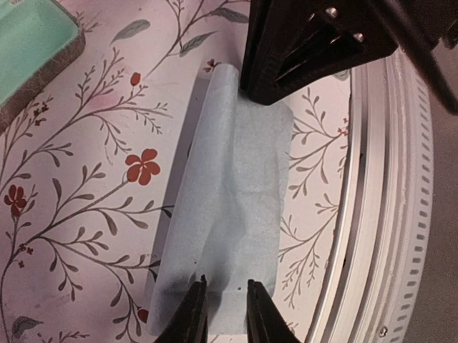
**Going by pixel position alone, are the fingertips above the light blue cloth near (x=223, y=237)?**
No

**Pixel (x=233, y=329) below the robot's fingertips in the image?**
Yes

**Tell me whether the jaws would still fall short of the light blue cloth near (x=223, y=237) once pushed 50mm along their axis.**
No

